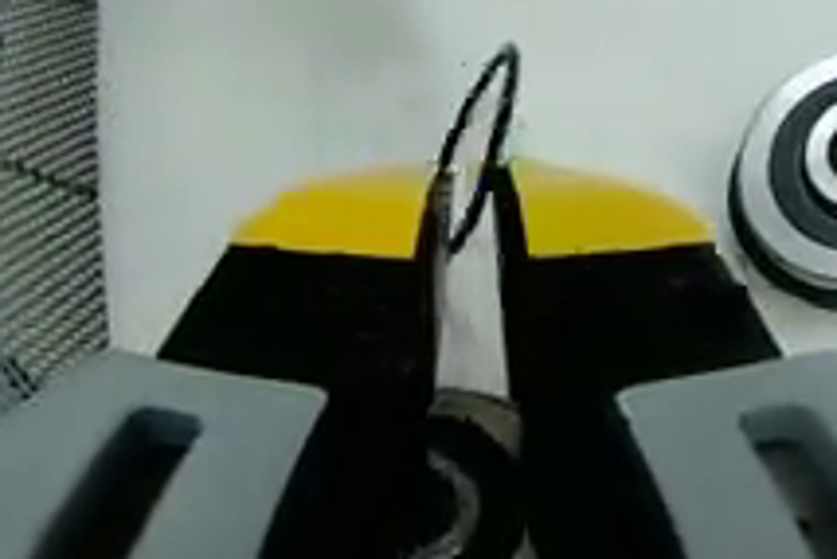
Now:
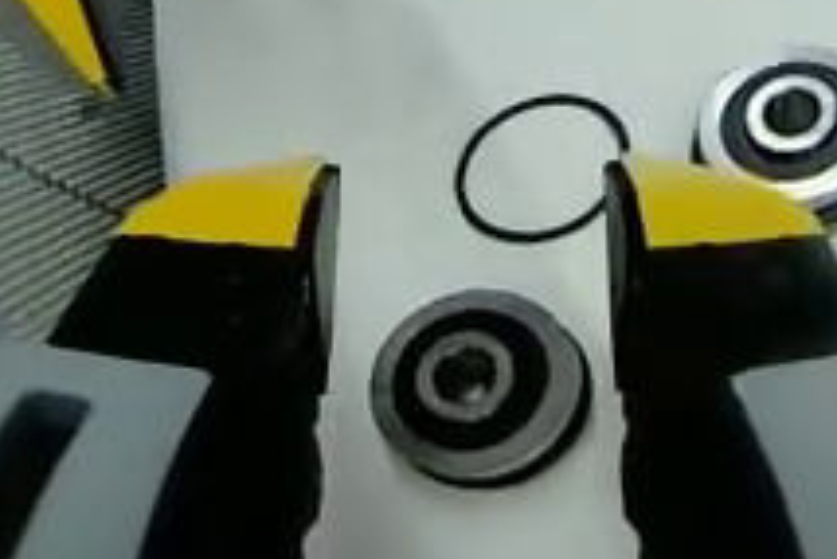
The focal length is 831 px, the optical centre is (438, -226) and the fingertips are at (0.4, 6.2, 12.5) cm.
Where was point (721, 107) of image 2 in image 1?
[770, 137]
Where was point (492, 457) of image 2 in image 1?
out of view
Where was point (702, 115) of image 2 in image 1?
[743, 149]
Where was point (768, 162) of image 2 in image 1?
out of view
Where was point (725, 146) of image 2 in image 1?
[773, 192]
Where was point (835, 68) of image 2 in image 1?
out of view
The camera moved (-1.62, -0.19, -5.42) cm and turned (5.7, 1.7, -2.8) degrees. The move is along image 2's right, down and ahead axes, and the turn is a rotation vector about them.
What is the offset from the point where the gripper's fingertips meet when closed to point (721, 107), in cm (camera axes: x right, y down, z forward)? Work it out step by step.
Match in image 1: (770, 137)
Lens distortion: large, but it mostly cancels out here
Without the rotation = (770, 137) rotated by (-5.7, -1.7, 2.8) degrees = (737, 252)
Disparity in y = 252 - 107 = 145 px
Pixels from centre = 252 - (-226) = 478 px
Depth = (focal length * move down - pixels from centre * move ahead) / disparity = (831 * (-0.19) - 478 * (-5.42)) / 145 = (-157.89 - (-2590.76)) / 145 = 2432.87 / 145 = 16.8 cm
Right of the camera ~ 6.3 cm
Down from the camera ~ 7.5 cm
Offset = (right, down, depth) - fingertips = (6.3, 7.5, 16.8) - (0.4, 6.2, 12.5) = (5.9, 1.3, 4.3) cm
Between the fingers? no
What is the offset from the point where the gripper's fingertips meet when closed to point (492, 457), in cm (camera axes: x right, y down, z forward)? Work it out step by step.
Match in image 1: out of view, so can't triangulate
Depth ~ 11.1 cm
Right of the camera ~ 1.0 cm
Down from the camera ~ 12.2 cm
Offset = (right, down, depth) - fingertips = (1.0, 12.2, 11.1) - (0.4, 6.2, 12.5) = (0.6, 6.0, -1.4) cm
Between the fingers? no
